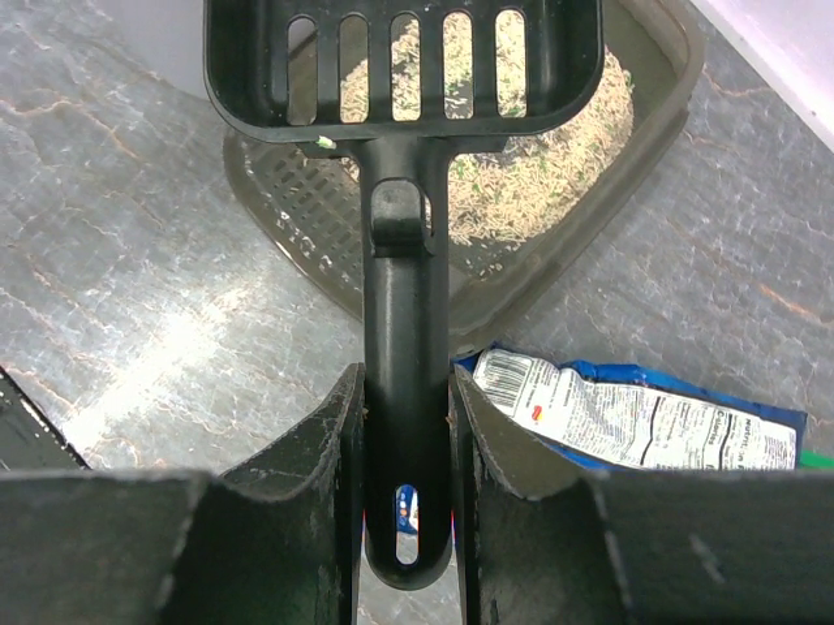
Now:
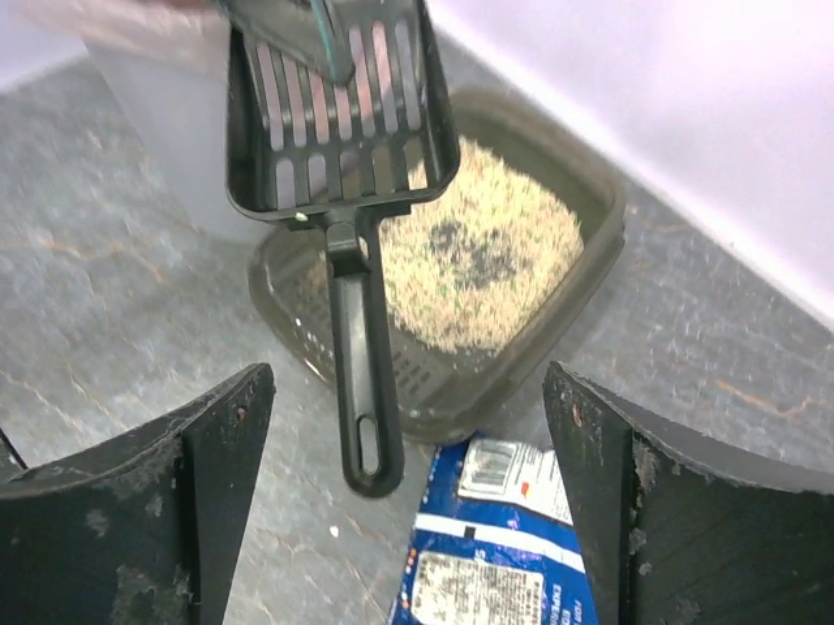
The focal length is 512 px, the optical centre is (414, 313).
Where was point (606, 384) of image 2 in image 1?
[636, 287]
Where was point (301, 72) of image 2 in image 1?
out of view
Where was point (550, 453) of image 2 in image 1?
[568, 373]
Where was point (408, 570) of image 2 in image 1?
hidden
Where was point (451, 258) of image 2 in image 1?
hidden
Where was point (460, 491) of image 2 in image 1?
hidden
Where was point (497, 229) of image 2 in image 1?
hidden
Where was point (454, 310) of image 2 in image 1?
[470, 193]
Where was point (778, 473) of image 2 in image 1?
on the gripper
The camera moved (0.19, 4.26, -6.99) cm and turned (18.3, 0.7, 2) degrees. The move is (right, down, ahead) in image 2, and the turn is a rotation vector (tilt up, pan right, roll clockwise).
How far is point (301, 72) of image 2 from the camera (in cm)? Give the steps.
Match in image 1: out of view, so can't triangulate
Estimated depth: about 24.9 cm
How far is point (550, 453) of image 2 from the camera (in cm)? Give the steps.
Match in image 1: (568, 373)
Lens distortion: small
Corrected for the turn = (568, 373) rotated by (-18.3, -0.7, -2) degrees = (580, 545)
Parallax in y = 545 - 453 = 92 px
Pixels from centre = 545 - 313 = 232 px
Depth = (focal length * move down - pixels from centre * move ahead) / parallax = (512 * 4.26 - 232 * (-6.99)) / 92 = (2181.12 - (-1621.68)) / 92 = 3802.8 / 92 = 41.3 cm
